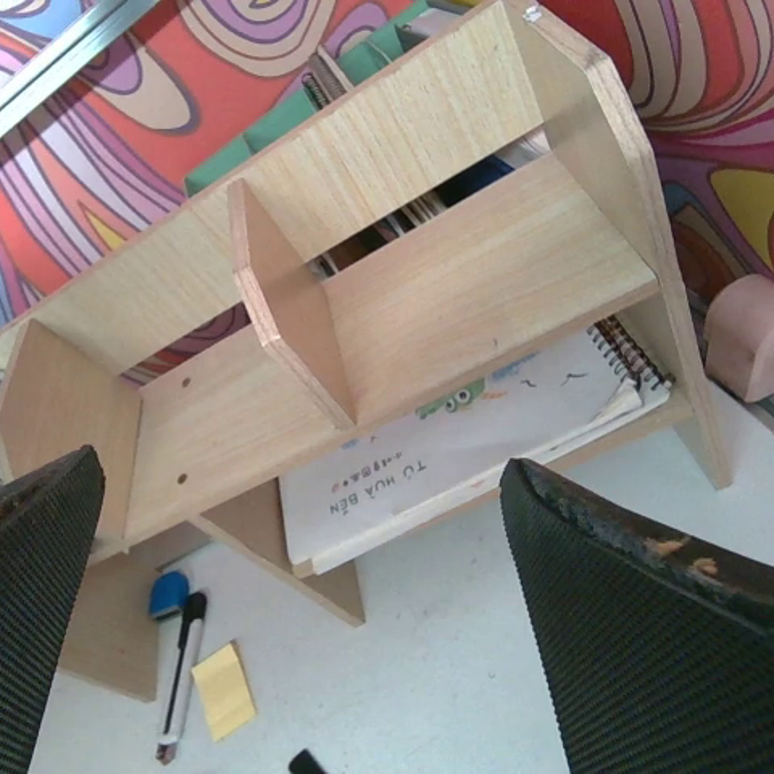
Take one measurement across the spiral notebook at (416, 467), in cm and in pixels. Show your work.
Real size ≈ 29.6 cm
Endpoints: (286, 531), (645, 355)
Size in the image = √((645 − 286)² + (531 − 355)²) = 400 px
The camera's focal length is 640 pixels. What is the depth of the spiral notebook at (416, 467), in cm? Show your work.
Distance from the camera = focal length × real size ÷ size in the image = 640 × 29.6 ÷ 400 = 47.4 cm
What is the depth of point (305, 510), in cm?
51.9
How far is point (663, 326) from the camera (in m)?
0.368
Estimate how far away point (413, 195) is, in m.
0.429
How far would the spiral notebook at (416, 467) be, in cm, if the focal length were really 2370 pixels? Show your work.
Distance from the camera = focal length × real size ÷ size in the image = 2370 × 29.6 ÷ 400 = 175.4 cm
